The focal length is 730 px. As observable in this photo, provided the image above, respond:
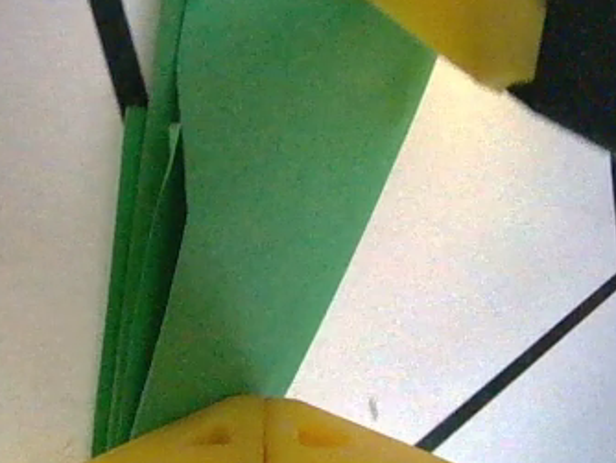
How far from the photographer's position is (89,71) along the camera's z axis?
75 mm

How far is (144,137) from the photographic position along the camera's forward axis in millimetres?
80

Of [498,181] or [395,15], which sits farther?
[498,181]

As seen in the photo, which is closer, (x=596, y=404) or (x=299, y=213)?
(x=299, y=213)

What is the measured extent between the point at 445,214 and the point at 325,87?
3.4cm

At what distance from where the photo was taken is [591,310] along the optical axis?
0.510 ft

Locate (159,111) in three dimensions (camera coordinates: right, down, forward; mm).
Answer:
(-17, -14, 81)

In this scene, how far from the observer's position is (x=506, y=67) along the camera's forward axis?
6.9 cm

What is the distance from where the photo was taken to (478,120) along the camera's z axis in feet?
0.40

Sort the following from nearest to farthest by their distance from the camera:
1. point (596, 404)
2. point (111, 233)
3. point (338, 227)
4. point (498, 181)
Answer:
point (111, 233) < point (338, 227) < point (498, 181) < point (596, 404)

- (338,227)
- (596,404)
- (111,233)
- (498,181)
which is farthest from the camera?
(596,404)

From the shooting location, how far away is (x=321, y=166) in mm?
98

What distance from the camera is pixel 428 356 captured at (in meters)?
0.12

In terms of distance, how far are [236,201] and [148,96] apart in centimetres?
1.8

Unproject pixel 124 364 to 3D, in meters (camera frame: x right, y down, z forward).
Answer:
(-0.021, 0.015, 0.085)

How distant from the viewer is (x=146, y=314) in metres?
0.09

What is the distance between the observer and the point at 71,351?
0.08m

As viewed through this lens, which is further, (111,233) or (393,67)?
(393,67)

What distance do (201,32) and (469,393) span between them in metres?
0.08

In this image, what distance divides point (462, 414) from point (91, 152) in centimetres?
8.4

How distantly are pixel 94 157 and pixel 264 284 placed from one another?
29 millimetres

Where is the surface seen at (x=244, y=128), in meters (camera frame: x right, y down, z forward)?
(-0.008, -0.013, 0.089)

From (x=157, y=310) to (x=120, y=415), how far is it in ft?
0.04
